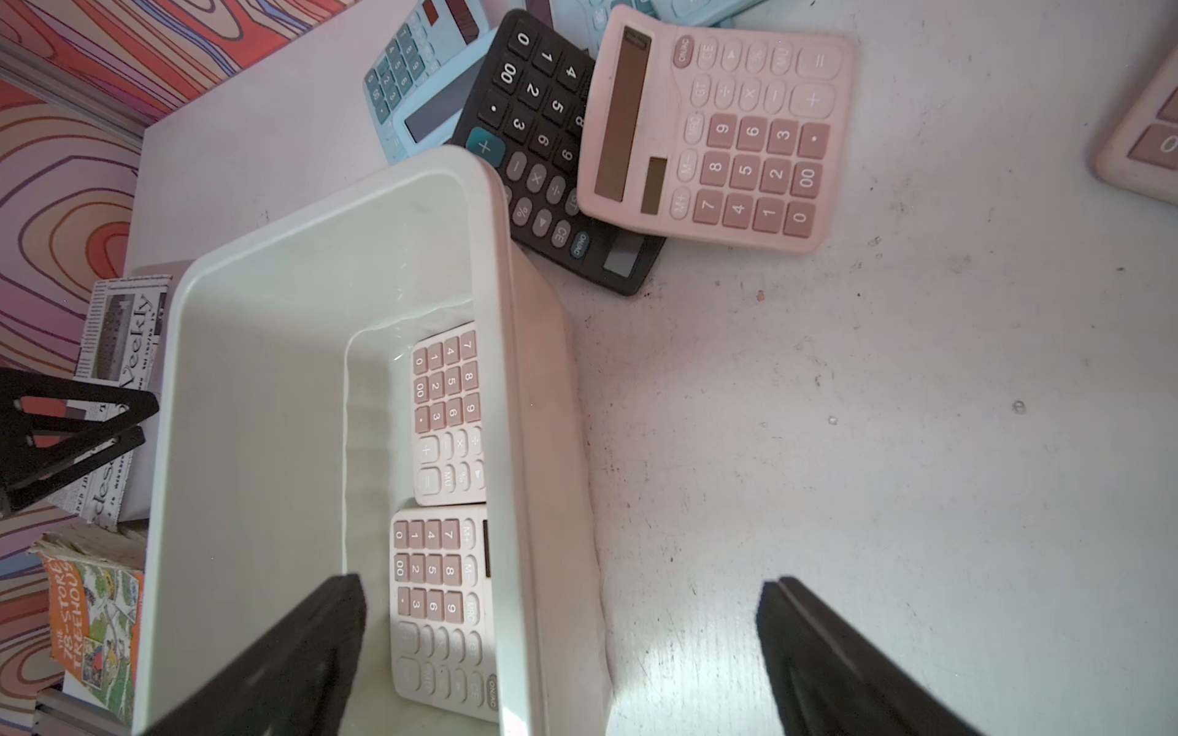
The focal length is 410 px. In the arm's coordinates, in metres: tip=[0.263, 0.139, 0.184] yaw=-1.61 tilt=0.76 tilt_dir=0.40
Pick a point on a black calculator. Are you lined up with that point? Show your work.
Black calculator: pixel (521, 121)
Going straight down, the gripper lands at: (677, 515)
Gap right in the picture ≈ -0.076 m
Gap up in the picture ≈ 0.224 m
Picture right, in the arm's axes = (cos(yaw), sin(yaw)) = (cos(-1.61), sin(-1.61)) = (-0.039, -0.999)
Picture up, in the arm's axes = (-sin(yaw), cos(yaw)) = (0.999, -0.039)
Move = gap right × picture right + gap up × picture up = -0.076 × (-0.039, -0.999) + 0.224 × (0.999, -0.039) = (0.227, 0.067) m
Target = tip + move = (0.263, 0.139) + (0.227, 0.067) = (0.490, 0.206) m
Distance to move = √(0.227² + 0.067²) = 0.237 m
Lined up (within 0.02 m)? 0.237 ≥ 0.02, so no
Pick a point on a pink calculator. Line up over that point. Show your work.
Pink calculator: pixel (718, 108)
Going straight down, the gripper lands at: (677, 515)
Gap right in the picture ≈ 0.039 m
Gap up in the picture ≈ 0.224 m
Picture right, in the arm's axes = (cos(yaw), sin(yaw)) = (cos(-1.61), sin(-1.61)) = (-0.039, -0.999)
Picture up, in the arm's axes = (-sin(yaw), cos(yaw)) = (0.999, -0.039)
Move = gap right × picture right + gap up × picture up = 0.039 × (-0.039, -0.999) + 0.224 × (0.999, -0.039) = (0.222, -0.048) m
Target = tip + move = (0.263, 0.139) + (0.222, -0.048) = (0.485, 0.091) m
Distance to move = √(0.222² + (-0.048)²) = 0.227 m
Lined up before the move (within 0.02 m)? 0.227 ≥ 0.02, so no
